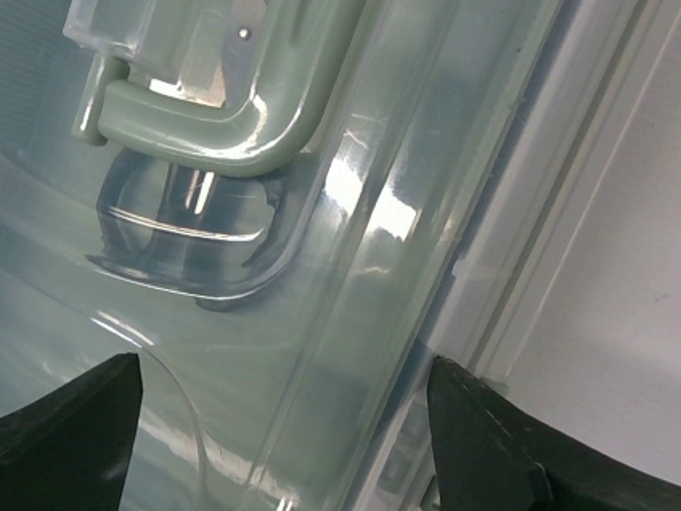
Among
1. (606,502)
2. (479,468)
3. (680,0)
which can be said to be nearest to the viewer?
(606,502)

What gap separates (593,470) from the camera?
3.25 inches

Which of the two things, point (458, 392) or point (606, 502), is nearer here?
point (606, 502)

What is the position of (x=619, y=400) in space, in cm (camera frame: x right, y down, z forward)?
(13.7, 7.2, 31.3)

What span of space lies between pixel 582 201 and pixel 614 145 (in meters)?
0.030

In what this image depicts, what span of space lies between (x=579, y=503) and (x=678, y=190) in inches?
10.82

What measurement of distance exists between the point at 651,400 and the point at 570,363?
0.040 m

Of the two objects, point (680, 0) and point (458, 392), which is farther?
point (680, 0)

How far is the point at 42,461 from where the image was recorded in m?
0.090

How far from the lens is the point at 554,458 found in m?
0.087

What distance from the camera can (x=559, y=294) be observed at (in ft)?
1.045

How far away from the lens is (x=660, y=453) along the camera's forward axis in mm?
307

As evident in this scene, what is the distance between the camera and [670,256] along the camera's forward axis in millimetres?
305

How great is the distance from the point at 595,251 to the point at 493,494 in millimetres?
245

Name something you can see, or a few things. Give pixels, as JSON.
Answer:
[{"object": "clear lid", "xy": [18, 230]}]

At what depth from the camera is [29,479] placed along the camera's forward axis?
8.6 cm

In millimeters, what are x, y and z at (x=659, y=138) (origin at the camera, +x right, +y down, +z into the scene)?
(150, -55, 306)

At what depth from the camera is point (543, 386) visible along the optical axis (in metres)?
0.321
